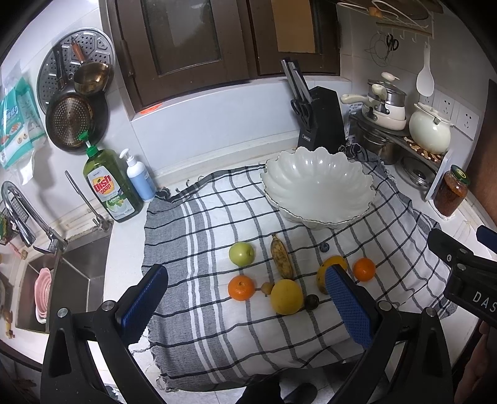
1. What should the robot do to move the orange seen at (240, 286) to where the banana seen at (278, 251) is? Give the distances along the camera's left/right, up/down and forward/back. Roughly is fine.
right: 7 centimeters, then up: 5 centimeters, then forward: 5 centimeters
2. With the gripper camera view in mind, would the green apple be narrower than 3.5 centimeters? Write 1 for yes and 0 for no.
0
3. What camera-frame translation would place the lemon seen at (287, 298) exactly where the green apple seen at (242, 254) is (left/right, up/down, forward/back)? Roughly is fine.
left: 7 centimeters, then up: 6 centimeters, then forward: 8 centimeters
